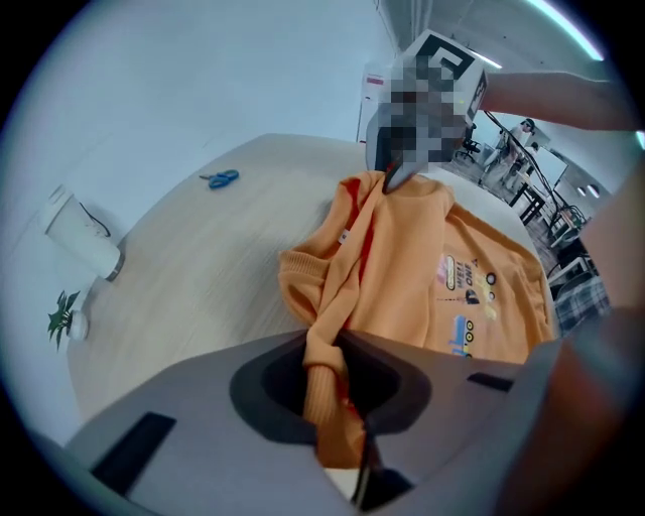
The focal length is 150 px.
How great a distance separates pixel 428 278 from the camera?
132 mm

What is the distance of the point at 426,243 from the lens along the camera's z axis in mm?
141

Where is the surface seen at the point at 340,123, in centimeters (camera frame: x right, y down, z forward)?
(13.7, -117.2, 107.3)

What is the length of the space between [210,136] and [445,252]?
632 mm

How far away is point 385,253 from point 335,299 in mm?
67

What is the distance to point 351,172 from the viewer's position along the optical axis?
30.4cm

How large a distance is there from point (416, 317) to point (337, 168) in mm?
324

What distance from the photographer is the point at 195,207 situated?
9.43 inches

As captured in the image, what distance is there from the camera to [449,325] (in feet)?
0.43

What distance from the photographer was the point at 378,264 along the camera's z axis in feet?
0.44

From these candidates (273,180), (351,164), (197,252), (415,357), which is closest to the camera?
(415,357)

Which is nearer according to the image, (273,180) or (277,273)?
(277,273)

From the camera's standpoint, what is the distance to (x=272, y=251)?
184mm

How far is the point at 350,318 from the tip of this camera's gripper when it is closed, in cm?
1.3

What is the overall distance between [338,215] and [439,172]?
43.5 centimetres

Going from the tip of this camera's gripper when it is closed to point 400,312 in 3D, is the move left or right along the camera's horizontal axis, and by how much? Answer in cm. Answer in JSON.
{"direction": "right", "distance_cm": 5.8}

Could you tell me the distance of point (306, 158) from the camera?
344mm

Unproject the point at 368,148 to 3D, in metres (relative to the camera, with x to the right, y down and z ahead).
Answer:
(0.059, -0.147, 0.176)

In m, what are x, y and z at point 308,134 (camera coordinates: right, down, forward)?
(-0.094, -0.748, 0.776)

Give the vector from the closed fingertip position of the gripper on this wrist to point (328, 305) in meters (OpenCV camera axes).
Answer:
(-0.005, -0.017, 0.002)

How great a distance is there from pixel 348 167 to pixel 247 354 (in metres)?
0.37

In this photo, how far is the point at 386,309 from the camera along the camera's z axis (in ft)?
0.39

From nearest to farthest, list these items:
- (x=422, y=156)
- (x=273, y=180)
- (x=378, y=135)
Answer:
(x=422, y=156) → (x=378, y=135) → (x=273, y=180)

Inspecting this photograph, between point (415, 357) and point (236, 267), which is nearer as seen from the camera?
point (415, 357)

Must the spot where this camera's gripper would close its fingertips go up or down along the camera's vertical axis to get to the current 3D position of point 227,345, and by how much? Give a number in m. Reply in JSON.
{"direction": "down", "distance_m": 0.033}

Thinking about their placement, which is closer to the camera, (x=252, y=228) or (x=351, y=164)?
(x=252, y=228)

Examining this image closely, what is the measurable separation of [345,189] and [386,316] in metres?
0.14
